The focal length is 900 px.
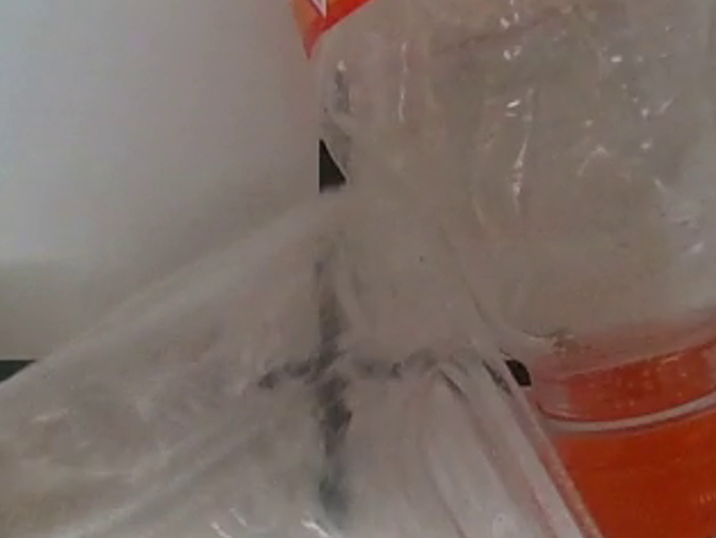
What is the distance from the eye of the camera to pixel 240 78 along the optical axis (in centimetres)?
13.7

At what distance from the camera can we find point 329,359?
13.3 centimetres

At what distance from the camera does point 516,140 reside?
10.2 centimetres

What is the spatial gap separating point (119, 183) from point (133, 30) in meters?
0.022

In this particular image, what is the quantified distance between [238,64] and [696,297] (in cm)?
7.3

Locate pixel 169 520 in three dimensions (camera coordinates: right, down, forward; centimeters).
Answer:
(-2.8, 3.7, 13.0)

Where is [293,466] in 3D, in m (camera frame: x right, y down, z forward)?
(-0.010, 0.029, 0.132)

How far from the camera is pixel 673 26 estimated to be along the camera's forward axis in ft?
0.320

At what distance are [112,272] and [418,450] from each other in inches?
2.07

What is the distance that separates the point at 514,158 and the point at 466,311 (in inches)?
1.35

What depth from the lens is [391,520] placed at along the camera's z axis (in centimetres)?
13.2

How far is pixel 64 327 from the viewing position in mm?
133

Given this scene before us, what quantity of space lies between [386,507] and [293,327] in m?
0.030

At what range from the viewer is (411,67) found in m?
0.099

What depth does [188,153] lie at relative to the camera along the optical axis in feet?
0.447

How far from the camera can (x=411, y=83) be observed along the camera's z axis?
0.101 meters

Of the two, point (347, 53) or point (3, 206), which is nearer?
point (347, 53)

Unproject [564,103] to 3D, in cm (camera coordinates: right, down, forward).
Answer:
(2.2, -1.7, 9.9)

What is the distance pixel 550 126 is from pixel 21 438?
87mm

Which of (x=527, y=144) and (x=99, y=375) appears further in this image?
(x=99, y=375)

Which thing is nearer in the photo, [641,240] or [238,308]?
[641,240]
